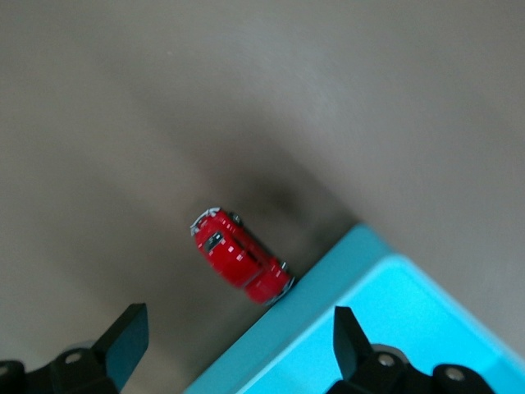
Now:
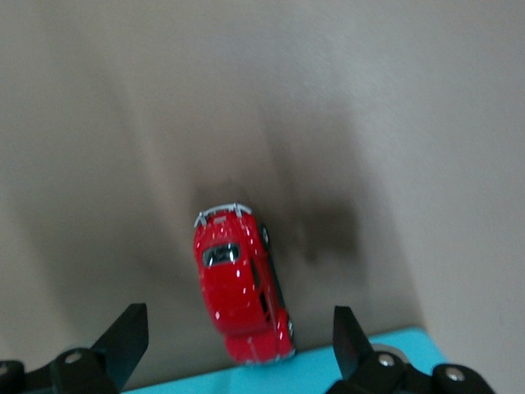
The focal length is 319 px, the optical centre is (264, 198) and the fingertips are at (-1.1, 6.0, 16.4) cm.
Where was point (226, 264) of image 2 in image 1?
[219, 246]
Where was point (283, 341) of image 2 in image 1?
[280, 275]
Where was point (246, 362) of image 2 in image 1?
[266, 301]
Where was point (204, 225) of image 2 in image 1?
[197, 231]
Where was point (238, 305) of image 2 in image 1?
[238, 266]
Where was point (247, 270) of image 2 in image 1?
[233, 244]
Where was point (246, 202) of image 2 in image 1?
[216, 202]
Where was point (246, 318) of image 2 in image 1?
[247, 272]
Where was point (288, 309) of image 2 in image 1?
[277, 256]
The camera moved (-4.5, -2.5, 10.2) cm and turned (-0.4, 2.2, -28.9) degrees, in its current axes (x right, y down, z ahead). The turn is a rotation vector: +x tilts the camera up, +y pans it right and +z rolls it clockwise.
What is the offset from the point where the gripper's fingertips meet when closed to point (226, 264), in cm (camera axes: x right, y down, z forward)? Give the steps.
Same point in image 1: (219, 246)
Lens distortion: small
Corrected for the turn = (219, 246) rotated by (0.4, -2.2, 28.9) degrees = (190, 213)
Shift in y = 213 - 264 = -51 px
Pixels from centre = 213 - 198 = 15 px
Depth = (focal length * move down - pixels from centre * move ahead) / shift = (319 * (-2.5) - 15 * 10.2) / (-51) = (-797.5 - 153) / (-51) = -950.5 / (-51) = 18.6 cm
Right of the camera = (x - centre x) * depth / focal length = (226 - 264) * 18.6 / 319 = -2.2 cm
Down from the camera = (y - centre y) * depth / focal length = (264 - 198) * 18.6 / 319 = 3.8 cm
Offset = (right, down, depth) - fingertips = (-2.2, 3.8, 18.6) - (-1.1, 6.0, 16.4) = (-1.1, -2.2, 2.2) cm
If I closed now, would that point be between the fingertips? no
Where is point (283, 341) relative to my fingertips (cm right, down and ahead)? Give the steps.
Same point in image 1: (280, 275)
Lens distortion: small
Corrected for the turn = (280, 275) rotated by (0.4, -2.2, 28.9) degrees = (230, 268)
Shift in y = 268 - 341 = -73 px
Pixels from centre = 268 - 198 = 70 px
Depth = (focal length * move down - pixels from centre * move ahead) / shift = (319 * (-2.5) - 70 * 10.2) / (-73) = (-797.5 - 714) / (-73) = -1511.5 / (-73) = 20.7 cm
Right of the camera = (x - centre x) * depth / focal length = (283 - 264) * 20.7 / 319 = 1.2 cm
Down from the camera = (y - centre y) * depth / focal length = (341 - 198) * 20.7 / 319 = 9.3 cm
Offset = (right, down, depth) - fingertips = (1.2, 9.3, 20.7) - (-1.1, 6.0, 16.4) = (2.3, 3.3, 4.3) cm
If I closed now, would that point be between the fingertips? no
